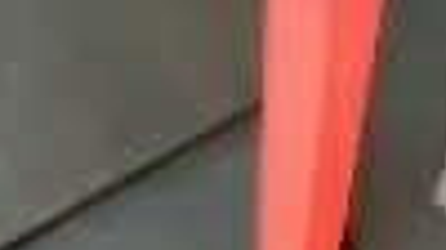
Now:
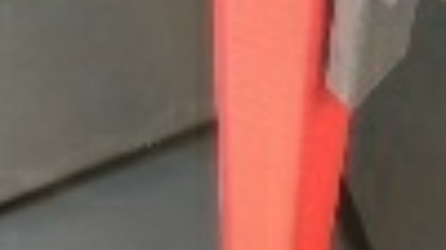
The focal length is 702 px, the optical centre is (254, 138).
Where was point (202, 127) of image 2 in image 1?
[187, 143]
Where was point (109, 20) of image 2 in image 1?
[100, 63]
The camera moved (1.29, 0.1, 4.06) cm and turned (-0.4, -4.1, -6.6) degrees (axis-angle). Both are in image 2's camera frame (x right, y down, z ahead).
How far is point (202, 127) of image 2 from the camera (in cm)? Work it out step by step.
Match in image 1: (187, 143)
Lens distortion: small
With the camera's turn undone = (187, 143) rotated by (0.4, 4.1, 6.6) degrees = (237, 133)
Disparity in x = 237 − 202 = 35 px
Pixels from centre = 237 − 254 = -17 px
Depth = (focal length × move right − pixels from centre × move ahead) / disparity = (702 × 1.29 − (-17) × 4.06) / 35 = (905.58 − (-69.02)) / 35 = 974.6 / 35 = 27.8 cm
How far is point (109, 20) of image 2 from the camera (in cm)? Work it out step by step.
Match in image 1: (100, 63)
Lens distortion: small, but non-square pixels can throw off triangulation
Depth by eye ≈ 25.2 cm
